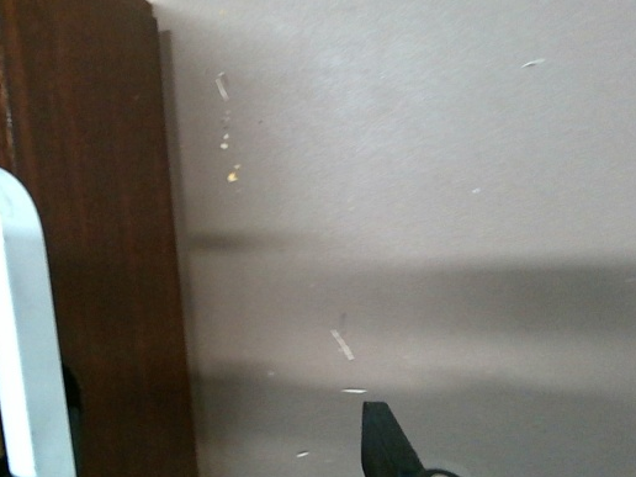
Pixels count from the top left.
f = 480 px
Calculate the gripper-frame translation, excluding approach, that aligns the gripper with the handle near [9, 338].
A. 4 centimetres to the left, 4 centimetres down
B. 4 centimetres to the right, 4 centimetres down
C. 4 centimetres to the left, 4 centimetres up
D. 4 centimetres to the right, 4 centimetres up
C.
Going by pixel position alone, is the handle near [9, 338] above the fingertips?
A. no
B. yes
B.
